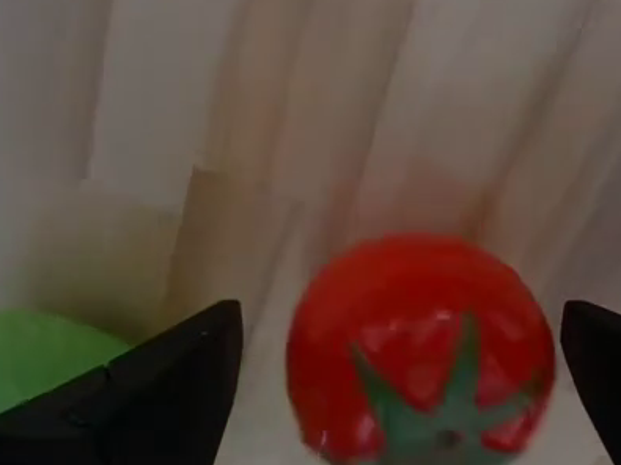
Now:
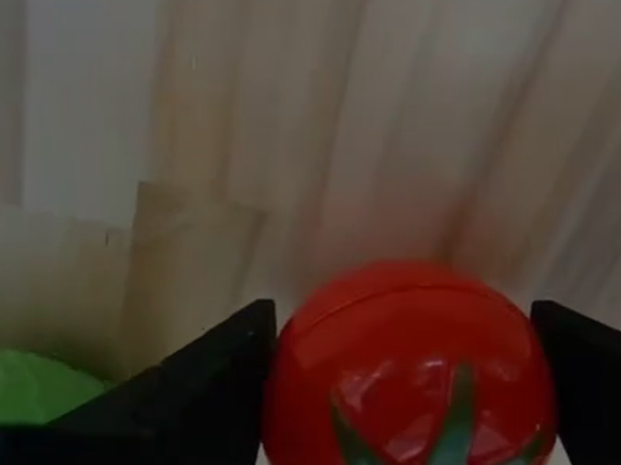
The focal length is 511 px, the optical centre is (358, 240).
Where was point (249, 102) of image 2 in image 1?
[298, 100]
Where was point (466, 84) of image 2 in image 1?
[492, 93]
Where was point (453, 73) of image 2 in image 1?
[482, 83]
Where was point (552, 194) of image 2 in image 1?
[564, 196]
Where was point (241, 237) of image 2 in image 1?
[280, 222]
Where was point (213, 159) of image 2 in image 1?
[261, 149]
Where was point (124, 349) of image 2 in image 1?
[163, 321]
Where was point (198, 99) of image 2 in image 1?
[253, 95]
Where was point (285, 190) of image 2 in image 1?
[323, 181]
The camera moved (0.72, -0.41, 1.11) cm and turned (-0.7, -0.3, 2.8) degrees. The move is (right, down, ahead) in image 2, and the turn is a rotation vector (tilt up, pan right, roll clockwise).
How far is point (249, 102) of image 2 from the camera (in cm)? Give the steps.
In image 1: (298, 100)
Lens distortion: small
Without the rotation = (298, 100) rotated by (0.7, 0.3, -2.8) degrees = (294, 96)
Shift in x = 294 − 249 = 45 px
Pixels from centre = 294 − 358 = -64 px
Depth = (focal length × move right − pixels from centre × move ahead) / shift = (511 × 0.72 − (-64) × 1.11) / 45 = (367.92 − (-71.04)) / 45 = 438.96 / 45 = 9.8 cm
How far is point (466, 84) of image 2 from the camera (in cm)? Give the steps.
In image 1: (492, 93)
Lens distortion: small
Without the rotation = (492, 93) rotated by (0.7, 0.3, -2.8) degrees = (488, 80)
Shift in x = 488 − 466 = 22 px
Pixels from centre = 488 − 358 = 130 px
Depth = (focal length × move right − pixels from centre × move ahead) / shift = (511 × 0.72 − 130 × 1.11) / 22 = (367.92 − 144.3) / 22 = 223.62 / 22 = 10.2 cm
